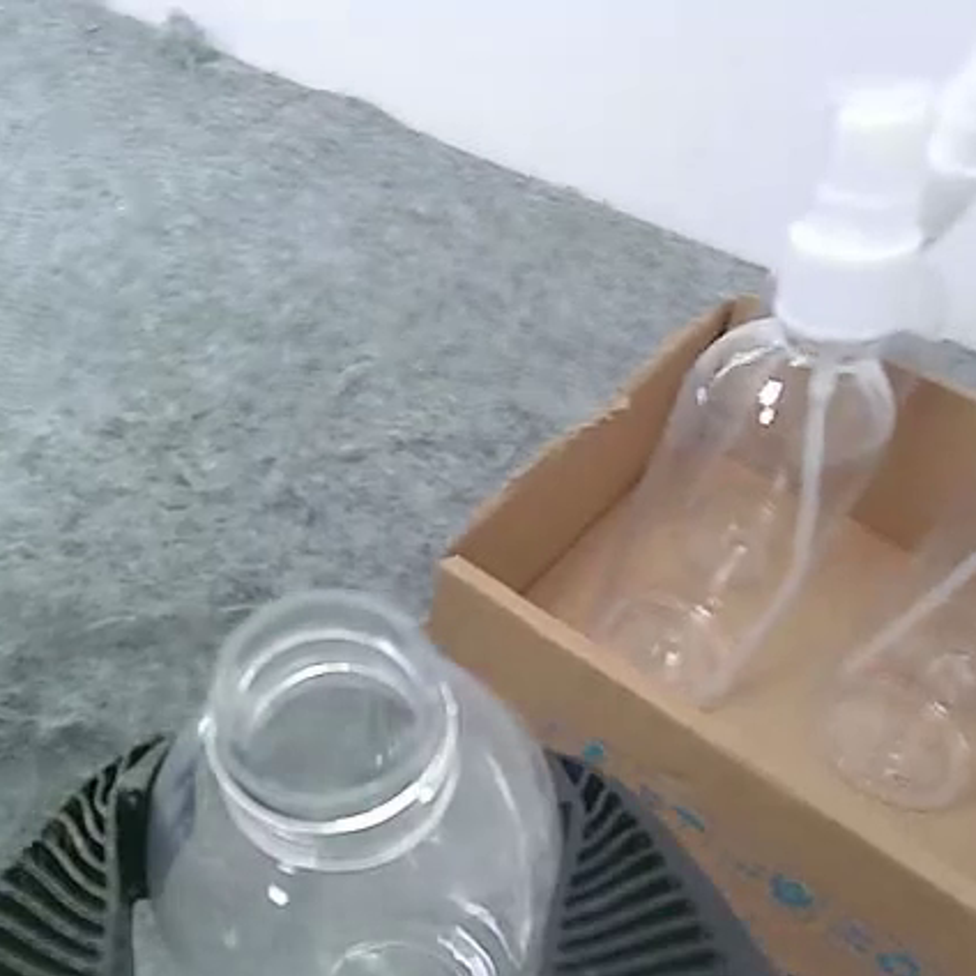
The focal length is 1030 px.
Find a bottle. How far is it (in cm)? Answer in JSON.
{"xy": [776, 431], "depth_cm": 21.4}
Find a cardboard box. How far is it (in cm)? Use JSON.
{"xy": [931, 921], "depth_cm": 18.7}
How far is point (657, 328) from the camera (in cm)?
39.6
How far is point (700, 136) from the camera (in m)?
0.42
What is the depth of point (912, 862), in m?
0.18
